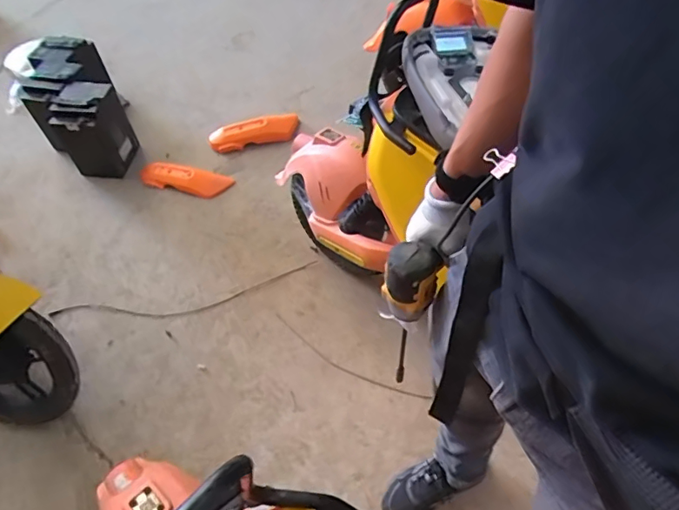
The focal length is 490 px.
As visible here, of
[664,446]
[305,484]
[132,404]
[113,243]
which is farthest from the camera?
[113,243]

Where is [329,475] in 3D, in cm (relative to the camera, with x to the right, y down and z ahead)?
(-2.3, 51.5, 116.6)

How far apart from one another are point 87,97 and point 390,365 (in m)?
1.346

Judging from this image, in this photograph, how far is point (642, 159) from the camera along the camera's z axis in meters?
0.220

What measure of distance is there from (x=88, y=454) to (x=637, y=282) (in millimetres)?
1335

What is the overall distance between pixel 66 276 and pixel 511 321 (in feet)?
4.886

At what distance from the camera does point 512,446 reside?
1.193m

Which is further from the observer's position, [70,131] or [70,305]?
[70,131]

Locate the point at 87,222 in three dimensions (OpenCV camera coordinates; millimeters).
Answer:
(-866, -112, 1681)

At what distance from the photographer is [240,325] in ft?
4.675

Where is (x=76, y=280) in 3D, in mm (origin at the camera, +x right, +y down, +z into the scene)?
(-817, 79, 1521)

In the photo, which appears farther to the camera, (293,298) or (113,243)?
(113,243)

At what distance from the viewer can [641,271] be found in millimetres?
251

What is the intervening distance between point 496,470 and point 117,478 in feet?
2.722

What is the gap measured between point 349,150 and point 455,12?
2.202ft

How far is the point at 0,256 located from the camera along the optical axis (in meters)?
1.567

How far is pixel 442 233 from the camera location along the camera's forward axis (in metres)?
0.613

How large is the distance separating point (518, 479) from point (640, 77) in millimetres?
1161

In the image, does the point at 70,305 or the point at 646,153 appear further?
the point at 70,305

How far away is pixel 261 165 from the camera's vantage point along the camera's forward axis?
1824 mm

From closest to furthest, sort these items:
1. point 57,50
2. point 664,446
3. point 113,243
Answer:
point 664,446, point 113,243, point 57,50

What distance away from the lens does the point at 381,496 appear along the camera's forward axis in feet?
3.795

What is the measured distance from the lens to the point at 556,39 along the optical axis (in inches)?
9.67
